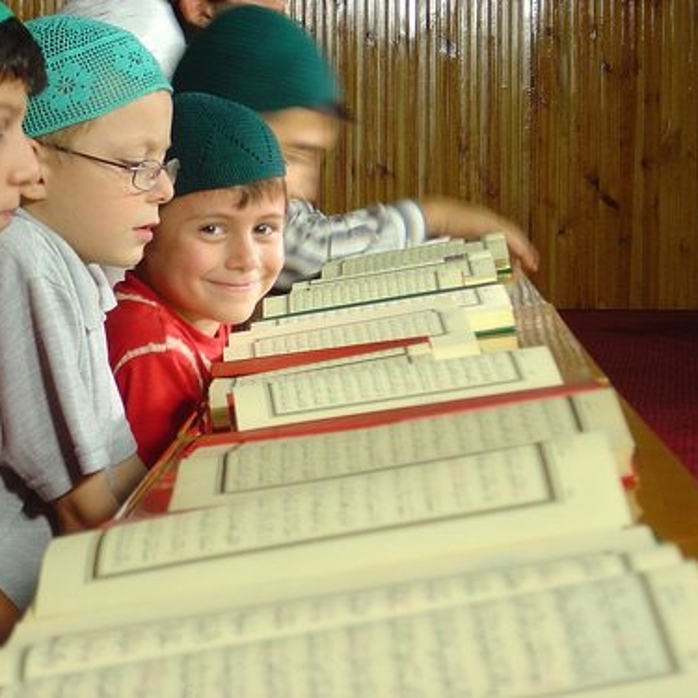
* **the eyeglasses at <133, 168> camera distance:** 2.3 m
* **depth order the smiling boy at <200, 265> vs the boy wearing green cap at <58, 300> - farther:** the smiling boy
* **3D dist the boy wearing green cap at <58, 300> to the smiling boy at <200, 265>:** 0.4 m
